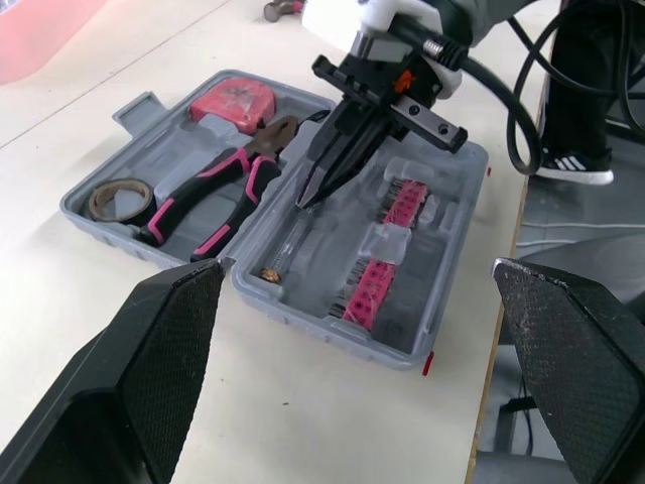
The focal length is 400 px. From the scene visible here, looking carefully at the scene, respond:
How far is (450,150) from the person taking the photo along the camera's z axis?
0.691 ft

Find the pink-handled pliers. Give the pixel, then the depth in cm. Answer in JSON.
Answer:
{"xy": [218, 180], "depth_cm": 28.2}

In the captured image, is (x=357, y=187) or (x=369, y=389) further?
(x=357, y=187)

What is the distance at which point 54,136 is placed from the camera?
1.026 ft

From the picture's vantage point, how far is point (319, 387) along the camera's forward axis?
20.6cm

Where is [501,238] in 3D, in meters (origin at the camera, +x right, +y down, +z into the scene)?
(0.128, -0.001, 0.282)

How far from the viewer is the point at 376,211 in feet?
0.904

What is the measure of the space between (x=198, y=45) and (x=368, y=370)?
0.377 m

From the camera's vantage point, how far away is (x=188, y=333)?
0.254 feet

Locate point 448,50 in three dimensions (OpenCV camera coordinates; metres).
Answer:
(0.052, -0.077, 0.161)

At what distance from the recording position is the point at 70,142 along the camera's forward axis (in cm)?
30.9

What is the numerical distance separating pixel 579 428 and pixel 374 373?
150mm

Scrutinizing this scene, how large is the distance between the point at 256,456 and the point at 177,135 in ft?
0.782

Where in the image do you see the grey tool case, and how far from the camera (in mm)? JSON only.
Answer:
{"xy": [443, 292], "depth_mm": 230}

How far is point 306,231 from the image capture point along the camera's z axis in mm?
260

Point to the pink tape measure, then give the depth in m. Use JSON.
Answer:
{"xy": [235, 98], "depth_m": 0.329}

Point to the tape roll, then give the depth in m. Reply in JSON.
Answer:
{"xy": [114, 198], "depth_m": 0.269}

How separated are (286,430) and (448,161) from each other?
0.229 m

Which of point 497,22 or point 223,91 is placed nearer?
point 497,22

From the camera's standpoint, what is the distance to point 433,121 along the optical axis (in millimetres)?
211
